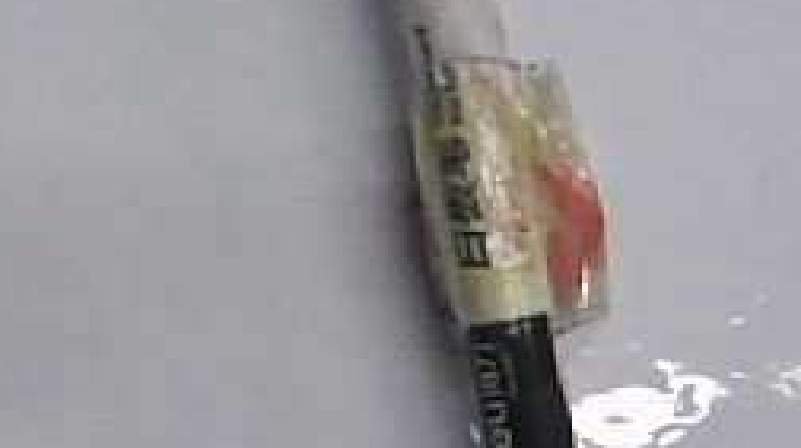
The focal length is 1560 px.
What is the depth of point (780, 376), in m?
0.27
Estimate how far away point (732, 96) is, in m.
0.27
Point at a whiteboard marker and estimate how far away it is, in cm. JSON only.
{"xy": [491, 246], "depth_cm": 24.2}
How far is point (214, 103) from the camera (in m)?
0.26
